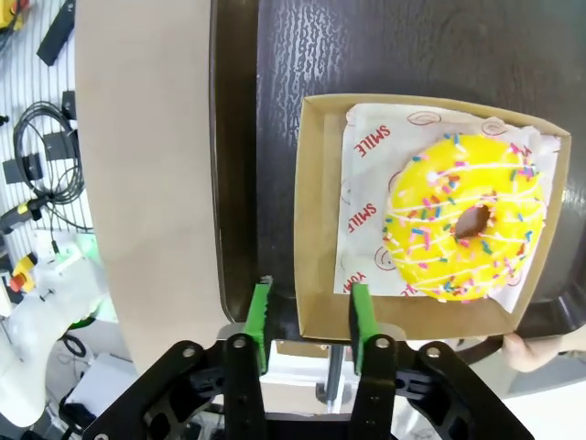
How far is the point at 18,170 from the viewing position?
0.576 metres

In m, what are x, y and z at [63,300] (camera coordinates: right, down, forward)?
(-0.468, 0.149, 0.553)

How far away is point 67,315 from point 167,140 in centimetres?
44.3

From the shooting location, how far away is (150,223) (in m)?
0.455

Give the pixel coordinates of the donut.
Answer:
(466, 219)

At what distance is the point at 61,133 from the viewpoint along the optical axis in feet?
1.798

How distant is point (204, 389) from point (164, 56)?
1.312 ft

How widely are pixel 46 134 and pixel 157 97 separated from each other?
0.397 metres

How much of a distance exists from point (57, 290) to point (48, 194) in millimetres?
211

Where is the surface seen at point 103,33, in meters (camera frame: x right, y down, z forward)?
(-0.265, -0.267, 0.354)

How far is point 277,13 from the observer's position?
1.041 feet

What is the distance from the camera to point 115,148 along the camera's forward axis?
0.416m

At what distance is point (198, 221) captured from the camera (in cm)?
44.5

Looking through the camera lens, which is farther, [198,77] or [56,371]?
[56,371]

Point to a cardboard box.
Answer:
[316,230]

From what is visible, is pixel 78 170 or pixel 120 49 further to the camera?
pixel 78 170

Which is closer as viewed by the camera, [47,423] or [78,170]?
[78,170]

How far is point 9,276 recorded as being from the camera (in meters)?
0.731

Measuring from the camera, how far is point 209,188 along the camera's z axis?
0.426 m
